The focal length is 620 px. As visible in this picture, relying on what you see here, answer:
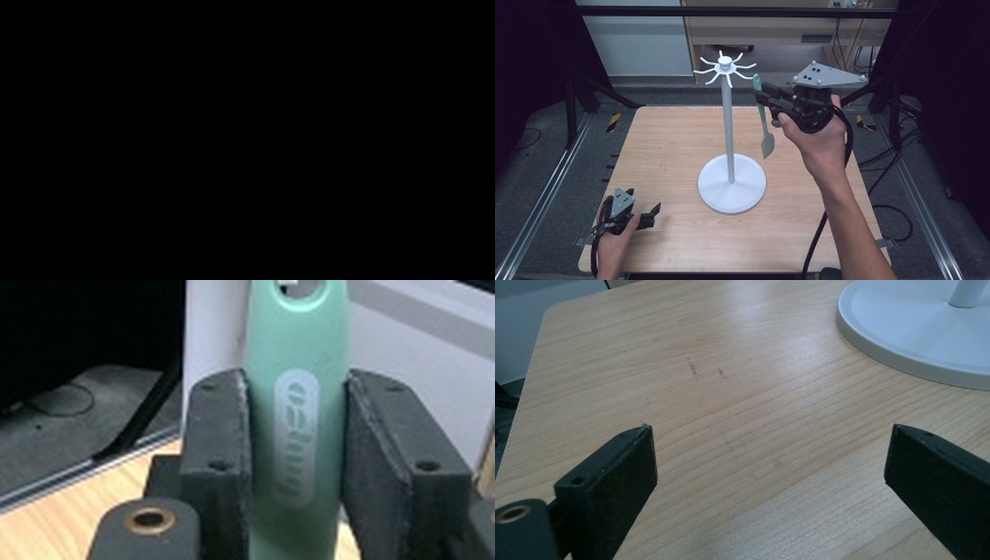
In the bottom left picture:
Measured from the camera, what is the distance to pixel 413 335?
63.50 inches

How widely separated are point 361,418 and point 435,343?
1561mm

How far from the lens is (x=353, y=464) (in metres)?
0.10

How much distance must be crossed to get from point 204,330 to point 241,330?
10mm

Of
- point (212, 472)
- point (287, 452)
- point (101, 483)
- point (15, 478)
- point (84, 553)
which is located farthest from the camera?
point (15, 478)

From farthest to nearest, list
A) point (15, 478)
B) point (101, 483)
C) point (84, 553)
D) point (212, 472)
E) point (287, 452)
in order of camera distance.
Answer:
1. point (15, 478)
2. point (101, 483)
3. point (84, 553)
4. point (287, 452)
5. point (212, 472)

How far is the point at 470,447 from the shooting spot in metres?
1.61

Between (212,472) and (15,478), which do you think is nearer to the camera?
(212,472)

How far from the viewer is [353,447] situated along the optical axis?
0.10m

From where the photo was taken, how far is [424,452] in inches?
3.12

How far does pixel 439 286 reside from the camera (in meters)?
1.52

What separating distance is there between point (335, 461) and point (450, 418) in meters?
1.59

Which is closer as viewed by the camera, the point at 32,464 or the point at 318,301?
the point at 318,301

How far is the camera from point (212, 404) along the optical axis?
94 millimetres

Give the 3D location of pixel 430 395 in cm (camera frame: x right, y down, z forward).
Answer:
(48.1, -6.6, 163.8)

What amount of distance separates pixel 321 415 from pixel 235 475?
3.3 centimetres

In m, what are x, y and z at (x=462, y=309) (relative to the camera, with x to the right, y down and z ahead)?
(0.519, -0.267, 1.492)

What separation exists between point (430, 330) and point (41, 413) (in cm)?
113.4

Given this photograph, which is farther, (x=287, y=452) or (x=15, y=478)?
(x=15, y=478)

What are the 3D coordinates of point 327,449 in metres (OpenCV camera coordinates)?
(0.014, 0.005, 0.110)

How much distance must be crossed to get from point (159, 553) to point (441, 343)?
1.59 meters

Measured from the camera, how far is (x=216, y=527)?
7.8 cm

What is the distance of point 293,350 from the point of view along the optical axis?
98mm
